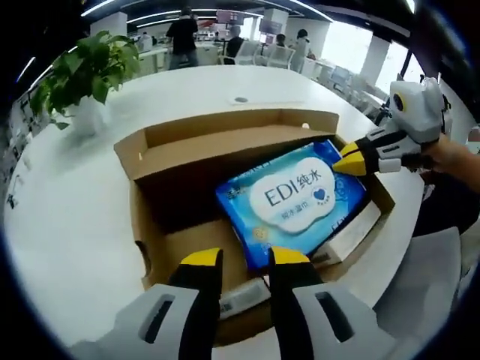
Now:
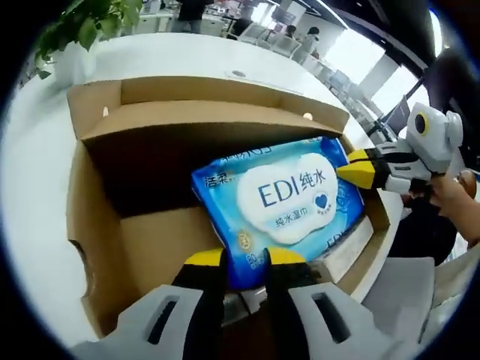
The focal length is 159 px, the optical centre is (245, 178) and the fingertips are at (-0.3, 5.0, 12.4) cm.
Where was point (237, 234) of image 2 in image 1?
[252, 229]
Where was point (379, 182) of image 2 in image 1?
[374, 167]
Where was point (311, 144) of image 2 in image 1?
[304, 151]
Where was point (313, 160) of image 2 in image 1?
[308, 163]
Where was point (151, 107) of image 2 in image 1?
[175, 148]
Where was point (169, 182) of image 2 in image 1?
[201, 200]
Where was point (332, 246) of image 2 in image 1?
[337, 230]
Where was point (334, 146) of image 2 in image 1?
[325, 147]
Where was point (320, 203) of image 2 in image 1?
[319, 196]
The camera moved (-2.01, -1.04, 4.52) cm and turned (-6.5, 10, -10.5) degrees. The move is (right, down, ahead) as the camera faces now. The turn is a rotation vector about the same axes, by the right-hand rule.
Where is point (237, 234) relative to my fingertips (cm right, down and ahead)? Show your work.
Same point in image 1: (252, 229)
Lens distortion: small
Without the rotation = (252, 229) rotated by (6.5, -10, 10.5) degrees = (217, 208)
Shift in y = 208 - 234 = -26 px
Pixels from centre = 208 - 178 = 30 px
Depth = (focal length * move down - pixels from centre * move ahead) / shift = (159 * (-1.04) - 30 * 4.52) / (-26) = (-165.36 - 135.6) / (-26) = -300.96 / (-26) = 11.6 cm
Right of the camera = (x - centre x) * depth / focal length = (237 - 245) * 11.6 / 159 = -0.6 cm
Down from the camera = (y - centre y) * depth / focal length = (234 - 178) * 11.6 / 159 = 4.1 cm
Offset = (right, down, depth) - fingertips = (-0.6, 4.1, 11.6) - (-0.3, 5.0, 12.4) = (-0.3, -0.9, -0.8) cm
Between the fingers? yes
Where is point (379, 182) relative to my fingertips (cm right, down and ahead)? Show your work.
Same point in image 1: (374, 167)
Lens distortion: too large to triangulate
Depth by eye ≈ 13.0 cm
Right of the camera ≈ 14.9 cm
Down from the camera ≈ 0.4 cm
Offset = (right, down, depth) - fingertips = (14.9, 0.4, 13.0) - (-0.3, 5.0, 12.4) = (15.2, -4.6, 0.6) cm
Between the fingers? no
